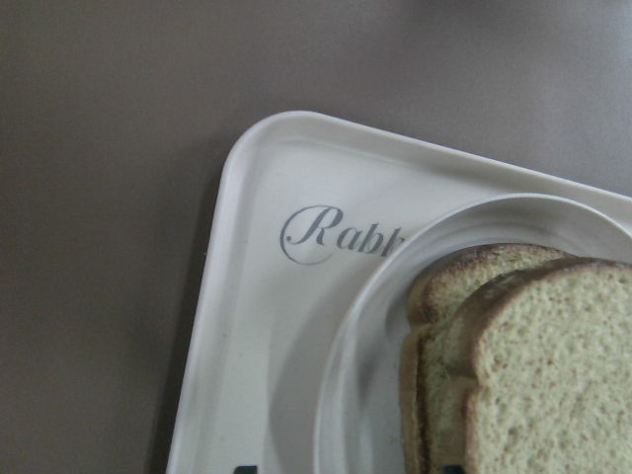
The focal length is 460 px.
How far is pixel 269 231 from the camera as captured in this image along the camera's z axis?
200 millimetres

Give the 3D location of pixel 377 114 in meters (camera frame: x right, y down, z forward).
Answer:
(0.030, -0.061, 0.222)

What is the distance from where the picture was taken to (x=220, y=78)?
7.91 inches

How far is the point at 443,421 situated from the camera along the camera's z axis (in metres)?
0.170

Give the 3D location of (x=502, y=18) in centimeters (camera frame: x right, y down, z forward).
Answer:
(10.1, -12.1, 24.9)

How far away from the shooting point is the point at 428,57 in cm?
23.3

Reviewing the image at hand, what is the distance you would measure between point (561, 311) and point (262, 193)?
0.127 meters

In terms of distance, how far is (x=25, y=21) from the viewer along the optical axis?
0.180 metres

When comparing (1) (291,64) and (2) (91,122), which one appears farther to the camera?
(1) (291,64)

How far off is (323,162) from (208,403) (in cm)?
11.5

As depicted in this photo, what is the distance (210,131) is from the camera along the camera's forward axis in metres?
0.198

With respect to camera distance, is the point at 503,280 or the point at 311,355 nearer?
the point at 503,280

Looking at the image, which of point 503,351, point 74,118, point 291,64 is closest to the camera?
point 503,351

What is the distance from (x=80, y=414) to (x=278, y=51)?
0.173m

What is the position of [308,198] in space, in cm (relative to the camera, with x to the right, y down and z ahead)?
(-0.4, -1.8, 20.7)

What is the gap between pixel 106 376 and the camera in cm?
17.9

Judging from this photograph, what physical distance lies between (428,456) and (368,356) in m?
0.046

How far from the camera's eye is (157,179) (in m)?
0.190

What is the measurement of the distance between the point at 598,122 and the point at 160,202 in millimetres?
245

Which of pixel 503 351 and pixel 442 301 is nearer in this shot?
pixel 503 351

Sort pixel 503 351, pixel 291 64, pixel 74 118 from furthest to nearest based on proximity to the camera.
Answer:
pixel 291 64
pixel 74 118
pixel 503 351

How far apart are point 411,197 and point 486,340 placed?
0.085 metres

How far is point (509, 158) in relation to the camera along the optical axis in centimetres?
24.3
